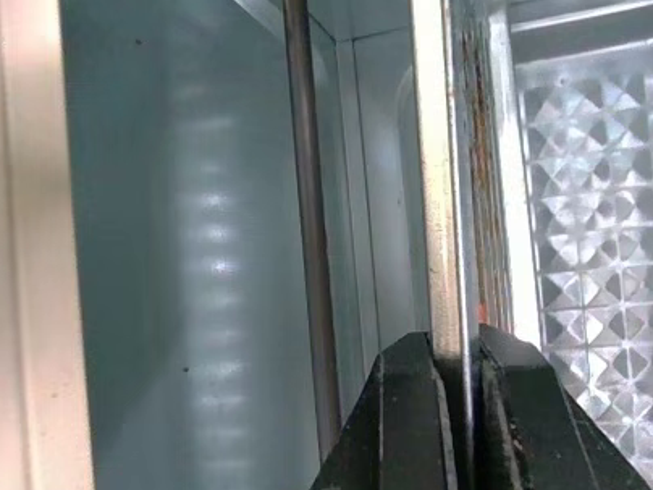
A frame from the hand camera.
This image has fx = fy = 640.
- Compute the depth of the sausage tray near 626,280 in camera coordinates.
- 9.6 inches
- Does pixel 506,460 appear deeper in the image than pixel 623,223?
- no
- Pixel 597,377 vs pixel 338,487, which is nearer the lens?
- pixel 338,487
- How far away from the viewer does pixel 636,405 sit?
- 9.4 inches
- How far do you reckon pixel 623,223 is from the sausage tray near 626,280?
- 0.9 inches
